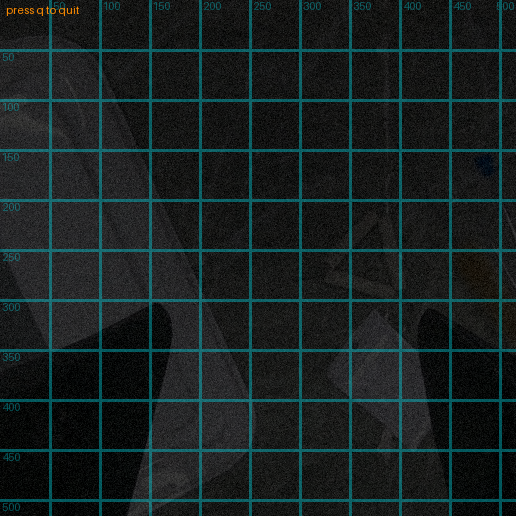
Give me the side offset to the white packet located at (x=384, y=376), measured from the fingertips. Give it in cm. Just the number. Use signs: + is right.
5.8
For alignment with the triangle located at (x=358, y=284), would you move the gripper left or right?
right
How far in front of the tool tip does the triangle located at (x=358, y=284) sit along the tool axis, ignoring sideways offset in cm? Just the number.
11.8
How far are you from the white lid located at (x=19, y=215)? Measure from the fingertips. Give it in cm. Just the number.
20.5
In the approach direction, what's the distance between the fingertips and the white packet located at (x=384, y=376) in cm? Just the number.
6.8
